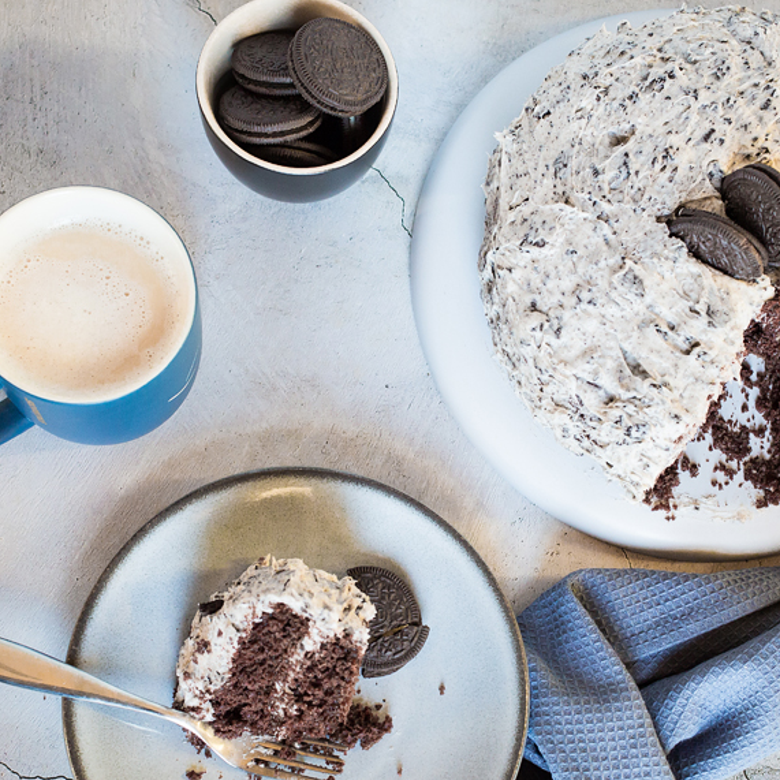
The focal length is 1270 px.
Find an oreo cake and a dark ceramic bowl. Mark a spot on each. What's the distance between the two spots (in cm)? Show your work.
Oreo cake: at (709, 324), depth ≈ 50.0 cm
Dark ceramic bowl: at (221, 75), depth ≈ 55.5 cm
Offset across the image ≈ 23.1 cm
Depth offset = 55.5 − 50.0 = 5.5 cm
Straight-line distance = √(offset across the image² + depth offset²) = √(23.1² + 5.5²) = 23.7 cm
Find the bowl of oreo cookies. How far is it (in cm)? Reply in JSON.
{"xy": [297, 94], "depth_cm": 54.9}
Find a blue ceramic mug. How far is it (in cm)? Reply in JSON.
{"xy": [68, 327], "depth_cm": 52.3}
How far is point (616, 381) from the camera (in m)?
0.512
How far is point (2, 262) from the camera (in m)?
0.513
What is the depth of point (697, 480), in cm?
58.8
